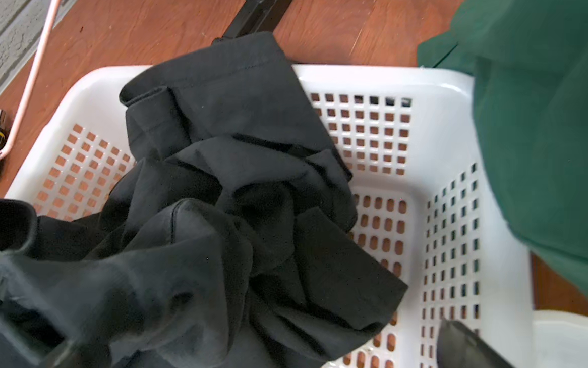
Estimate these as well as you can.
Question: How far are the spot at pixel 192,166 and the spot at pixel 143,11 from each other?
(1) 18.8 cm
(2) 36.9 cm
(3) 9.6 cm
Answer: (2)

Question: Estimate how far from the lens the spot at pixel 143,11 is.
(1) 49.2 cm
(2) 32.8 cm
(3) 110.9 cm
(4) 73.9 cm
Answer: (1)

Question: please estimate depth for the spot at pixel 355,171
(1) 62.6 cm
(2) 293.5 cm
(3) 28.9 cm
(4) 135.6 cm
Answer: (3)

